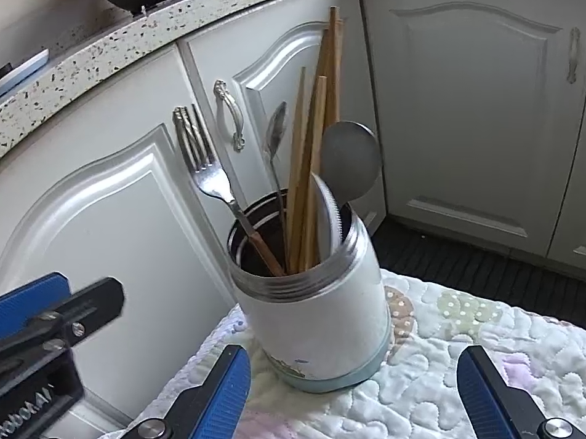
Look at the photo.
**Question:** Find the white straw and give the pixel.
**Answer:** There isn't a white straw in this view.

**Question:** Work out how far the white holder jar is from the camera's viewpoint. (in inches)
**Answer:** It's 8.6 inches away.

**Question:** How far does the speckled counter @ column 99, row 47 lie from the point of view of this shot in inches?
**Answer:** 10.4 inches.

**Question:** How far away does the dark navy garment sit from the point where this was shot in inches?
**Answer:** I can't see the dark navy garment here.

